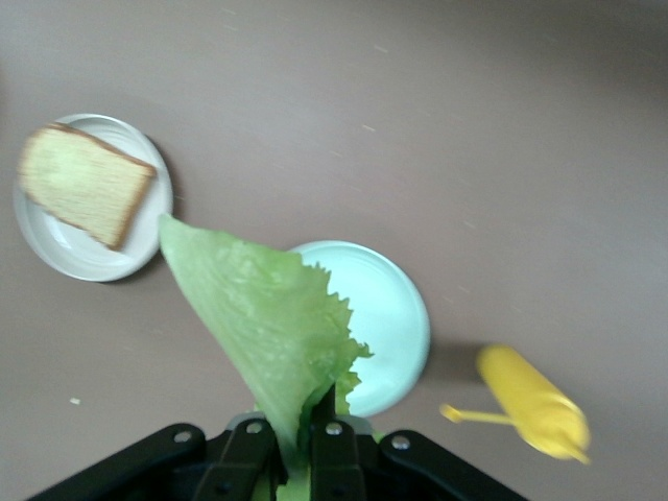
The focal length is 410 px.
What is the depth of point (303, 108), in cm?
46.3
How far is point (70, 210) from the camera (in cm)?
48.2
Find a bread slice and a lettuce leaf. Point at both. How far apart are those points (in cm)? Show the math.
Bread slice: at (85, 182), depth ≈ 47.5 cm
Lettuce leaf: at (263, 303), depth ≈ 13.4 cm
Offset across the image ≈ 29.2 cm
Depth offset = 47.5 - 13.4 = 34.1 cm
Total distance = sqrt(offset across the image^2 + depth offset^2) = sqrt(29.2^2 + 34.1^2) = 44.9 cm
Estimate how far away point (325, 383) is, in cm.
13.7
